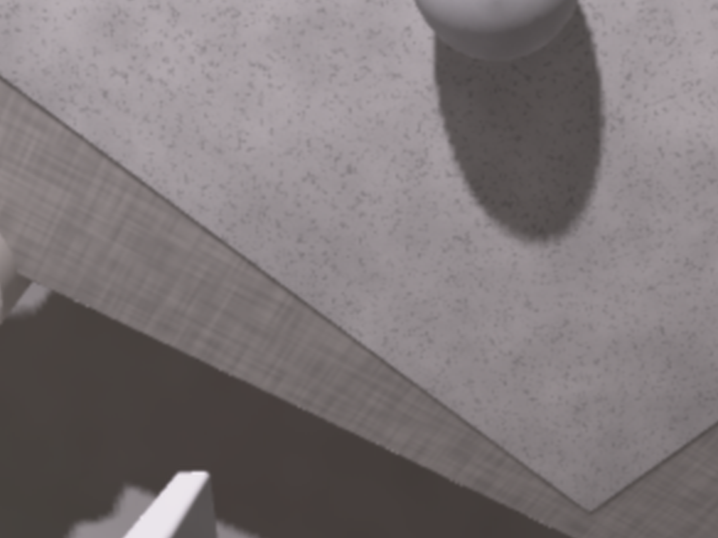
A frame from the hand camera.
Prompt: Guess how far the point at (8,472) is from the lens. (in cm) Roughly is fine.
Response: 73 centimeters

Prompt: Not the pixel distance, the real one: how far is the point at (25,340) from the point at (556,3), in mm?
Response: 613 millimeters

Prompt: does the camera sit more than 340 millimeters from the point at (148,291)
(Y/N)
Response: Y

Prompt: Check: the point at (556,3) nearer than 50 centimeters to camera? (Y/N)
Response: Y

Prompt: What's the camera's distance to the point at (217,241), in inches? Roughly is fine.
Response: 19 inches

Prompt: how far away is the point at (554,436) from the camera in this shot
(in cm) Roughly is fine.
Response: 53 centimeters

